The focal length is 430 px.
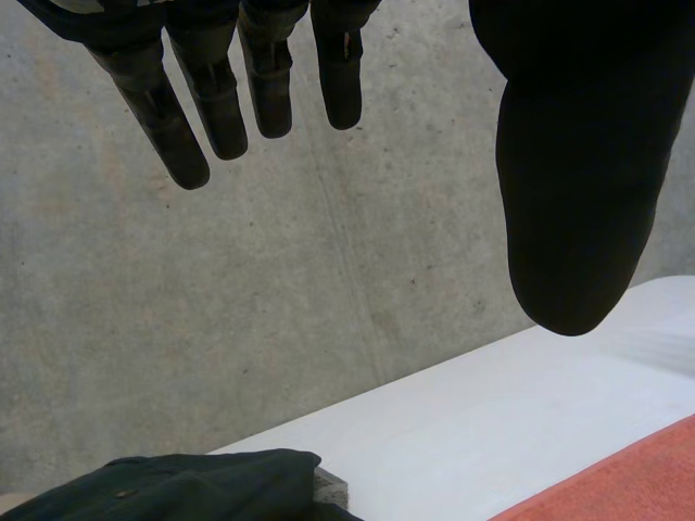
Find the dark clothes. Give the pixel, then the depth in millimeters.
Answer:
(174,488), 303 millimeters

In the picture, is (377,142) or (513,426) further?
(377,142)

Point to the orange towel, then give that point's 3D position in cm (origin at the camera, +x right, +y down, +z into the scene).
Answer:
[618, 478], at (22.9, 18.2, 35.8)

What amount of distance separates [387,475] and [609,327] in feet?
1.529

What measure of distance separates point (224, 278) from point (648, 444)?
0.554 meters

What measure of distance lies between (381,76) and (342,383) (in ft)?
1.698

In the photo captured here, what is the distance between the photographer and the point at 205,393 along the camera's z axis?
646 millimetres

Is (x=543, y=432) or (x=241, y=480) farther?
(x=543, y=432)

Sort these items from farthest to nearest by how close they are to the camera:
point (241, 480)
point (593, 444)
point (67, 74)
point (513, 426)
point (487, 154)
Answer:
point (487, 154)
point (67, 74)
point (513, 426)
point (593, 444)
point (241, 480)

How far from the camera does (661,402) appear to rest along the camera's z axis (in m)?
0.446

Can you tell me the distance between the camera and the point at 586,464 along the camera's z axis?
386mm

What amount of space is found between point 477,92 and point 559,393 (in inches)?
20.74

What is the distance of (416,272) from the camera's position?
2.417 ft

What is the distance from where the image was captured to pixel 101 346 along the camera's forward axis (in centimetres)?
60.7

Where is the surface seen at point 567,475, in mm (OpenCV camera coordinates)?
(196, 190, 378)

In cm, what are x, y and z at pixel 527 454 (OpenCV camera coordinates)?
(17.9, 19.1, 42.4)

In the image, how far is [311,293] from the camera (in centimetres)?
68.8

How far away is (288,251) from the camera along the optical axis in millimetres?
677

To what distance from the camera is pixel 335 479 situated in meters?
0.417
